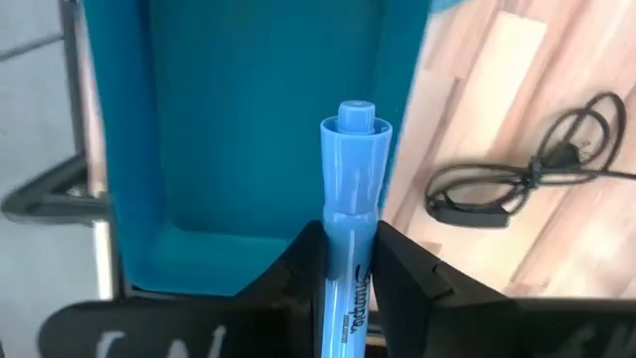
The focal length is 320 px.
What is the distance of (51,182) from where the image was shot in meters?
0.28

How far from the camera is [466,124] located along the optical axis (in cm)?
27.2

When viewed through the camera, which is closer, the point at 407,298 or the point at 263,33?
the point at 407,298

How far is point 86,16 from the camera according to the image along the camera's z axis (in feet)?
0.54

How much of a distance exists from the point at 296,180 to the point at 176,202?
0.370ft

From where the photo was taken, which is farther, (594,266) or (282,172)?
(594,266)

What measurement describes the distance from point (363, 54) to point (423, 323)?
0.727 feet

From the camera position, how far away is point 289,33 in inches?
9.29

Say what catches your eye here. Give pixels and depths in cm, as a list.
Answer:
- blue marker (354,219): 8.8 cm

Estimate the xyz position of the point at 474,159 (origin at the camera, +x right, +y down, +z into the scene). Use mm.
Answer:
(137, -20, 286)

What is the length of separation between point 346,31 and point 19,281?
190.8 centimetres

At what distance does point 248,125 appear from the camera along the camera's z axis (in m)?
0.27

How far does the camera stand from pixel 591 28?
0.796 ft

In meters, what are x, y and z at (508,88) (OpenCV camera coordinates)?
(0.153, -0.077, 0.260)

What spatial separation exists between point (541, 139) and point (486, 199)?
0.07 m

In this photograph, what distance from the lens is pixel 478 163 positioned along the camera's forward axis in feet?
0.94

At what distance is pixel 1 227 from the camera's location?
1.31 metres

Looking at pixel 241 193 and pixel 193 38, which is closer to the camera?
pixel 193 38
